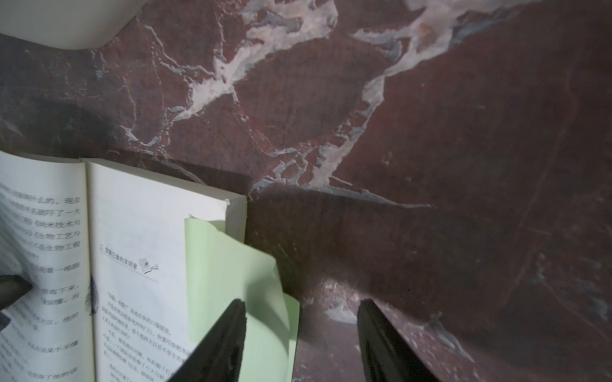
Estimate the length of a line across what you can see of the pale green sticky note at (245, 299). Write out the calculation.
Actual size ≈ 6.6 cm
Endpoints: (187, 300), (294, 299)
Size in the image = √((294 - 187)² + (300 - 299)²) = 107 px
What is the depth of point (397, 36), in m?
0.089
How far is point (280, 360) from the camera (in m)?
0.108
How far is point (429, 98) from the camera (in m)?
0.088
